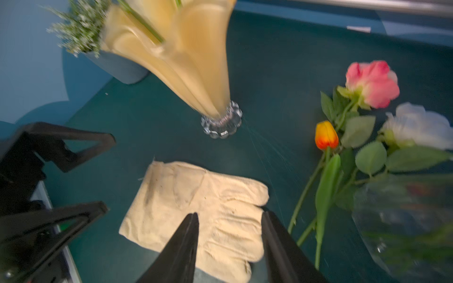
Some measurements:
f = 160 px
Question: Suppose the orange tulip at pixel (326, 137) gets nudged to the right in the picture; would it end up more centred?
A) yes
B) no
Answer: B

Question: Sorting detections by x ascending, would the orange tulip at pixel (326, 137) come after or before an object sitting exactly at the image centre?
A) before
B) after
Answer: B

